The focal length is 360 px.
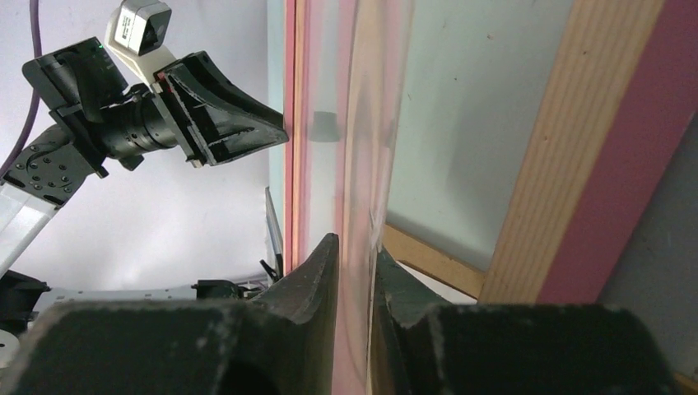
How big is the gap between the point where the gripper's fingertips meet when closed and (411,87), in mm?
75

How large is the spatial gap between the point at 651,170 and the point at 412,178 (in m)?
0.11

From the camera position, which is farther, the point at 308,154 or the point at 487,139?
the point at 308,154

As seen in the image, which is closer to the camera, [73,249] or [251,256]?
[73,249]

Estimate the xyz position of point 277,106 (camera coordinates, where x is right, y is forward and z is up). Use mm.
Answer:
(-120, 572, 150)

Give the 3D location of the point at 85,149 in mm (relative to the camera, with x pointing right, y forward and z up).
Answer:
(-280, 368, 52)

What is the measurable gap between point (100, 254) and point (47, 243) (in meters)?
0.10

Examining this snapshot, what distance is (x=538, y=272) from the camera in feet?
0.22

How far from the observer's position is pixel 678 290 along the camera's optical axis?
6.9cm

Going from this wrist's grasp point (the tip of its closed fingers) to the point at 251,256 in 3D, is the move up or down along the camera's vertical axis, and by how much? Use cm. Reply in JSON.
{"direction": "down", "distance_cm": 13.2}

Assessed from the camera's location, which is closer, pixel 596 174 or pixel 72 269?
pixel 596 174

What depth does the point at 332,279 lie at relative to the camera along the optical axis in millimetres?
99

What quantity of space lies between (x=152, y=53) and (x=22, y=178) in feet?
0.62

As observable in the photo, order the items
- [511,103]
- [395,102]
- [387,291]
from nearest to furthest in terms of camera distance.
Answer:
[387,291] < [511,103] < [395,102]

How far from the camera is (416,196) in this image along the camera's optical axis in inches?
6.50

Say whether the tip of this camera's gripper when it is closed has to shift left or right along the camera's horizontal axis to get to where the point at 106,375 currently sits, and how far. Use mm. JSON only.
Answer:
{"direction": "left", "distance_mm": 21}

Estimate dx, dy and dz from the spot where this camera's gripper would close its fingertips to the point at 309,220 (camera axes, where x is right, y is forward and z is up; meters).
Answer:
(-0.047, 0.248, -0.006)

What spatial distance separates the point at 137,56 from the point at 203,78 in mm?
59

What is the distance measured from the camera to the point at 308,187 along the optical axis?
1.269 ft

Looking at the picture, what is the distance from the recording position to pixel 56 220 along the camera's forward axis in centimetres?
70.9

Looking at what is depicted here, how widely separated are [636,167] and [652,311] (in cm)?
3.4

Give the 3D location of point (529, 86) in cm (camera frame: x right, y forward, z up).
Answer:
(5.0, 9.9, 3.2)

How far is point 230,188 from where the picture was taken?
794 mm

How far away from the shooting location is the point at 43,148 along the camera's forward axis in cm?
35.2

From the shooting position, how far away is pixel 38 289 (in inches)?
19.06

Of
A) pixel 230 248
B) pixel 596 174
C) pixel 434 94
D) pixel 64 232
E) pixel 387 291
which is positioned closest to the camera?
pixel 596 174
